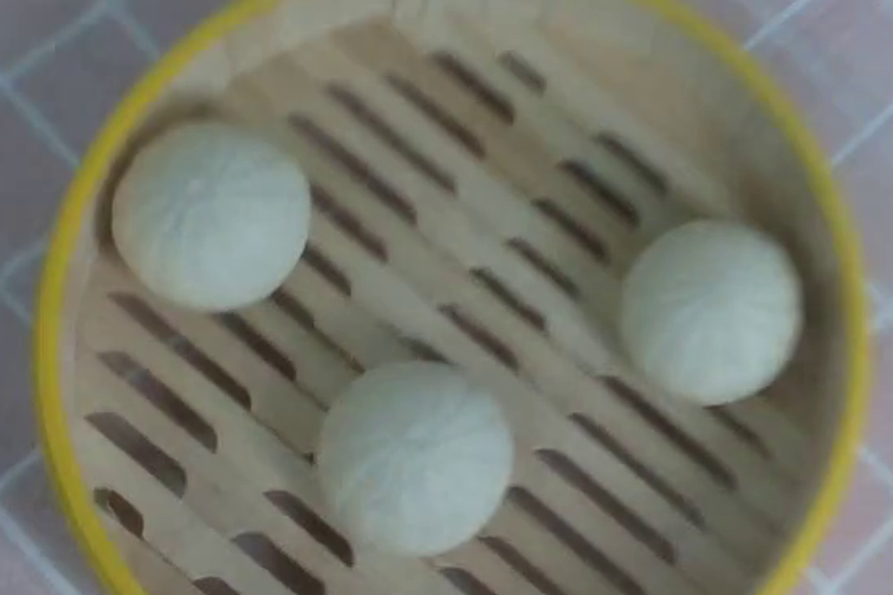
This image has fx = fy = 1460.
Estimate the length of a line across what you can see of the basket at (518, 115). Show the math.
Real size ~ 21.2 cm
Edges: (38, 354), (864, 354)
Apparent size = 864 - 38 = 826 px
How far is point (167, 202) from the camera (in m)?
0.379
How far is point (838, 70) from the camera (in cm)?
48.4
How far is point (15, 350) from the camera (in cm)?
42.6
